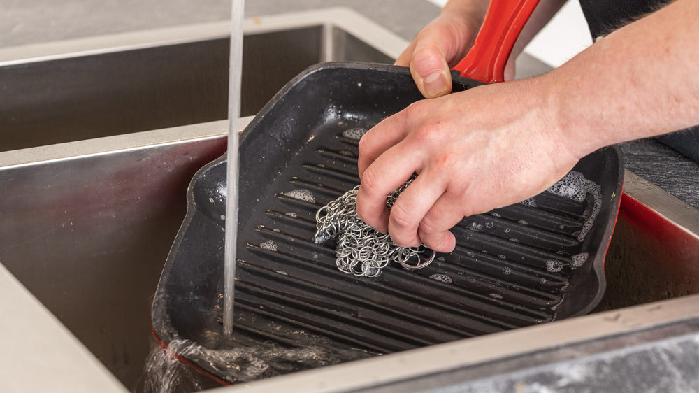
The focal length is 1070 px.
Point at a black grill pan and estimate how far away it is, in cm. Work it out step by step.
Location: (337, 301)
Edges: (176, 241), (606, 245)
Size in pixels = sqrt((606 - 176)**2 + (245 - 241)**2) = 430 px
Physical size ~ 27.0 cm
Depth = focal length * physical size / size in pixels = 1070 * 27.0 / 430 = 67.2 cm
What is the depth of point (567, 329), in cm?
53.4
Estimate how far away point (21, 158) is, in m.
0.706
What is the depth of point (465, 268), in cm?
67.4
